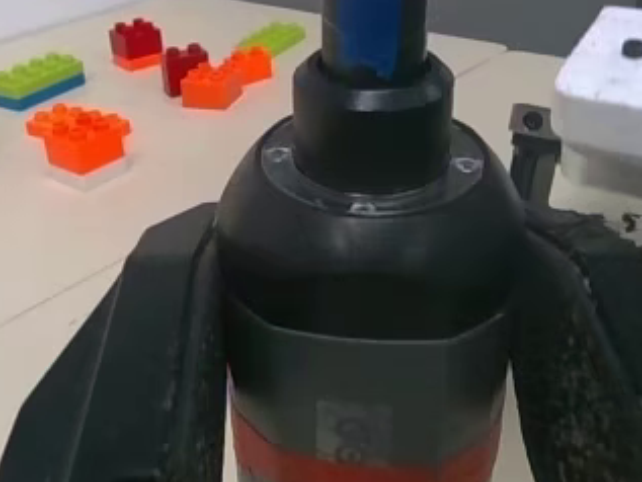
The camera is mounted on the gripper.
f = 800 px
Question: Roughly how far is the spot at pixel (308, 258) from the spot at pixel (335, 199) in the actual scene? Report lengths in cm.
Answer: About 0.6 cm

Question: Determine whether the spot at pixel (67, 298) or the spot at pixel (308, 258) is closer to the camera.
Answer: The spot at pixel (308, 258)

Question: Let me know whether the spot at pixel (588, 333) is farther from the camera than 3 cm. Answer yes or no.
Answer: Yes

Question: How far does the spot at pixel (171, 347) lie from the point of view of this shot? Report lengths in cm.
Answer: About 6.8 cm

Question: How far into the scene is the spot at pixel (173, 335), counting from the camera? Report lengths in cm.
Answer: About 6.9 cm

